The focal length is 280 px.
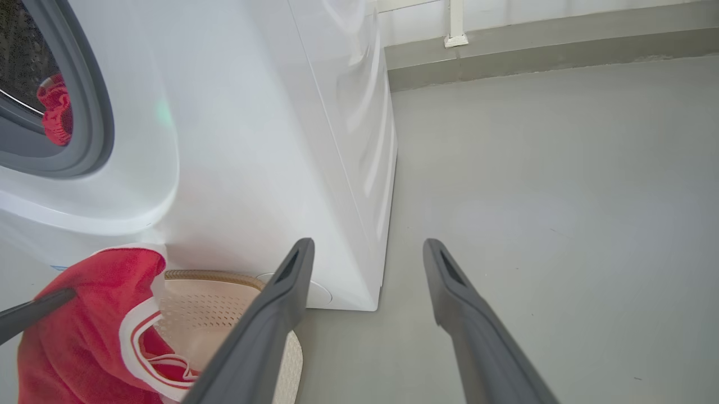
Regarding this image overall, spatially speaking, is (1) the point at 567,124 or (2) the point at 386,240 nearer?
(2) the point at 386,240

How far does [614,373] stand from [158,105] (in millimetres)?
517

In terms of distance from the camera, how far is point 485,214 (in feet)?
1.60

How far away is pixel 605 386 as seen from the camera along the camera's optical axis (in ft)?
0.95

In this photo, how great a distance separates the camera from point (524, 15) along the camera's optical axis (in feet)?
3.03

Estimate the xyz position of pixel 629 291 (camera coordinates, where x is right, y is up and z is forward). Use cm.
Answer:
(35.6, -12.0, 34.8)

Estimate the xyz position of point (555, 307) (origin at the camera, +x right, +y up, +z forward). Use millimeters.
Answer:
(260, -141, 358)

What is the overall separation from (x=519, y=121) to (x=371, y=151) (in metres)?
0.47

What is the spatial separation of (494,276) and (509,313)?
2.23 inches

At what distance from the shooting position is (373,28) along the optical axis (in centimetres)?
42.7

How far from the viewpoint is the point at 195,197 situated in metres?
0.25

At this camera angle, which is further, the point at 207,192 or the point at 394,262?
the point at 394,262

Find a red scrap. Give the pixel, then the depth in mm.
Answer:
(55, 109), 306 mm

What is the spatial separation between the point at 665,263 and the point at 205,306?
0.64m

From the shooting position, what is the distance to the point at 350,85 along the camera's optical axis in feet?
0.97

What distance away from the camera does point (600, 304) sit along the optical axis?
0.35m

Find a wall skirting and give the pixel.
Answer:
[534, 45]

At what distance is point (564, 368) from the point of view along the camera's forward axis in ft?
1.02

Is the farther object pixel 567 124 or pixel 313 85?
pixel 567 124
